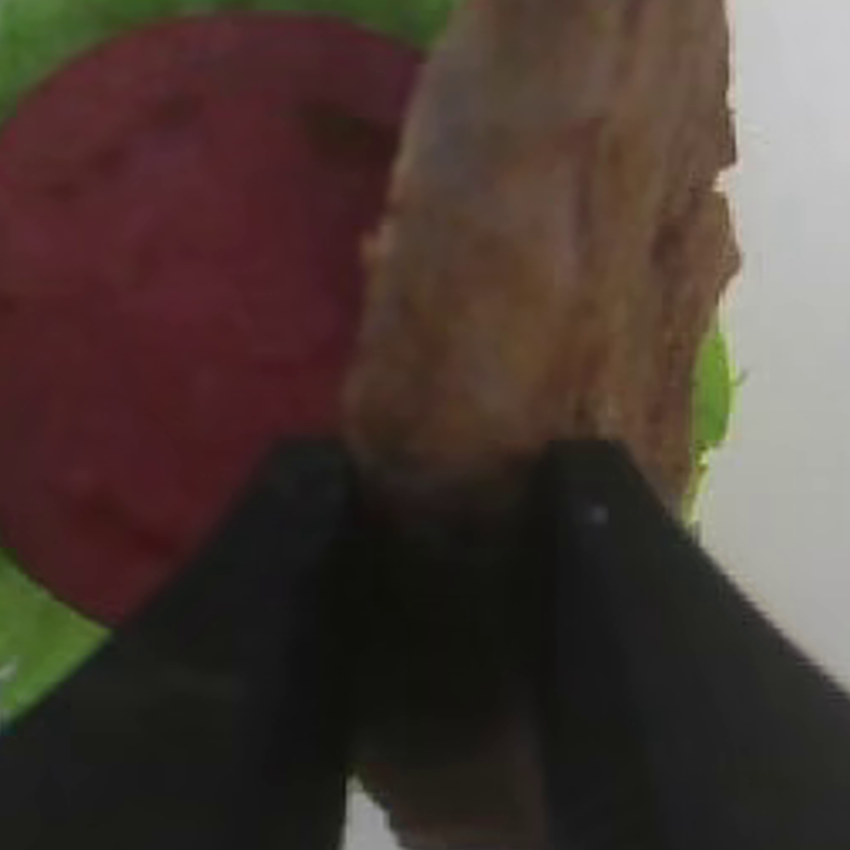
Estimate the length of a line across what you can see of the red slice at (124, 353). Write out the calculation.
Physical span: about 7.8 cm
Edges: (68, 602), (201, 19)
Span in pixels = sqrt((201 - 68)^2 + (602 - 19)^2) = 598 px
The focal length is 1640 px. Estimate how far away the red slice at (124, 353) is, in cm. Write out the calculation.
Distance from the camera = focal length * physical span / span in pixels = 1640 * 7.8 / 598 = 21.4 cm
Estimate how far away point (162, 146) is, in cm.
20.9
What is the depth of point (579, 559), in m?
0.10
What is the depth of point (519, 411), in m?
0.11
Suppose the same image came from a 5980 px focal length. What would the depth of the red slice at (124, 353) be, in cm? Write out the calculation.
Distance from the camera = focal length * physical span / span in pixels = 5980 * 7.8 / 598 = 78.0 cm
